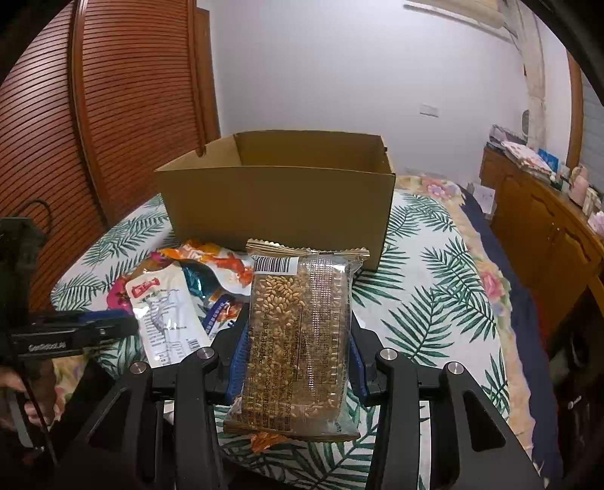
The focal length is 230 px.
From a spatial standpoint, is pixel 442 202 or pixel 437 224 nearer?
pixel 437 224

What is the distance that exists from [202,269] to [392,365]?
9.31 inches

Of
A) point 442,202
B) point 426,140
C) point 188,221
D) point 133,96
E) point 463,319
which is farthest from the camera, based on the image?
point 426,140

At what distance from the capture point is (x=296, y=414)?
7.8cm

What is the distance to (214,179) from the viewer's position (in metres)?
0.249

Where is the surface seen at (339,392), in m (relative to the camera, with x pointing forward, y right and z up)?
(0.081, 0.018, -0.058)

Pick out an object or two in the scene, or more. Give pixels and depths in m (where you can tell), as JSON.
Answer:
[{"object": "slatted wooden wall", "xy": [125, 113], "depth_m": 0.621}, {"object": "wooden cabinet", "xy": [547, 226]}]

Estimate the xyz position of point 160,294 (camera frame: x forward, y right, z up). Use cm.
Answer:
(22.1, -14.8, -4.8)

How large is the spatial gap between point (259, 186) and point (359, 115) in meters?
1.902

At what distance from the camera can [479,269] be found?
60.6 cm

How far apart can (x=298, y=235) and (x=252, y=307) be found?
0.179 meters

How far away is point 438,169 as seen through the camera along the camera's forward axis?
1.758m

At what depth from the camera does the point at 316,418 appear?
0.251ft

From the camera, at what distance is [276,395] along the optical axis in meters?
0.082

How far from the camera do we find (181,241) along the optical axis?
34.5 cm

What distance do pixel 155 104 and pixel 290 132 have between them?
83.7 cm

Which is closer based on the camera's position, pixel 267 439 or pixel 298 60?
pixel 267 439

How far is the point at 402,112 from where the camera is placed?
5.103 feet
